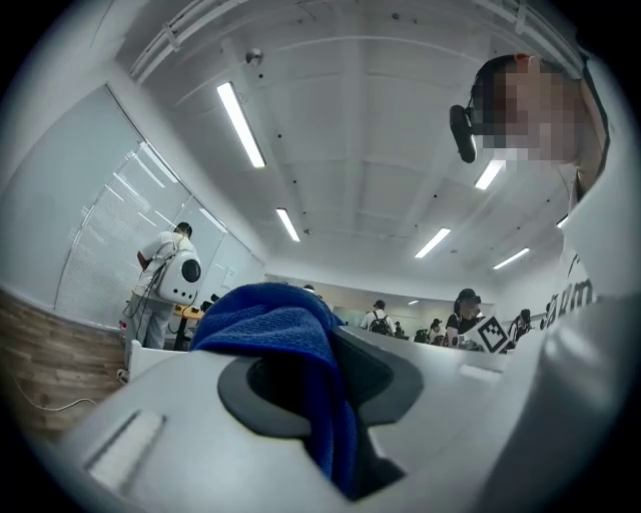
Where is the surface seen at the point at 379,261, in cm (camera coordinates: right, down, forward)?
(177.7, 19.1, 410.0)

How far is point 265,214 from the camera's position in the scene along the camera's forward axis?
4.084 meters

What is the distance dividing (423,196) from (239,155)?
372.0 centimetres

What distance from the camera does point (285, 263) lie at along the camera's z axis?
467.1cm

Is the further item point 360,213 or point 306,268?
point 306,268

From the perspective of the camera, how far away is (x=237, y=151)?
2.362 metres

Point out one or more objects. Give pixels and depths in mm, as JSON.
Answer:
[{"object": "blue cloth", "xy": [291, 346], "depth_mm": 75}]

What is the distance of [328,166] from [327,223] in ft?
5.429

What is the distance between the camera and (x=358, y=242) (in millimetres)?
4350

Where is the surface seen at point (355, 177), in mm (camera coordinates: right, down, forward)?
(739, -1464, 2666)

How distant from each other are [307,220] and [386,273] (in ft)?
8.554

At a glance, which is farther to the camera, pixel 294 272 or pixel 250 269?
pixel 294 272

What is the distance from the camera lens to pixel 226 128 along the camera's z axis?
74.94 inches

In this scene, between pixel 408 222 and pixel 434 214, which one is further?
pixel 408 222

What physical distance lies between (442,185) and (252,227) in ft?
14.348

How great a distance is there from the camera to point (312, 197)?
3.339 metres

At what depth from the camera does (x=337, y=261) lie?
4.344m

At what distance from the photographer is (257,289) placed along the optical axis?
0.111m
